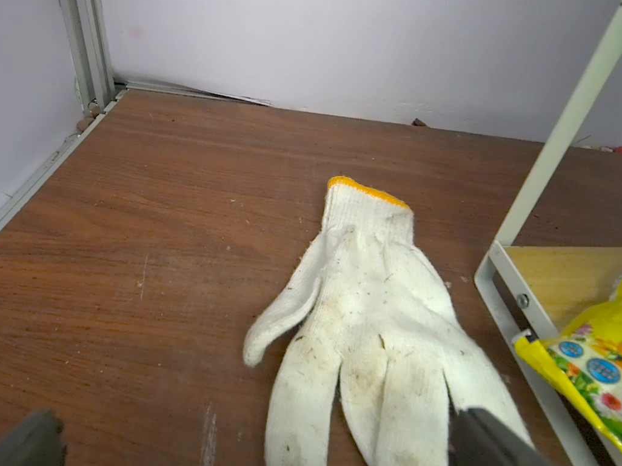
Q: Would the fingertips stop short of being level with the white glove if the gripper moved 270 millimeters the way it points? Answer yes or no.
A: No.
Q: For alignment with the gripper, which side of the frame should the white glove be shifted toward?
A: Left.
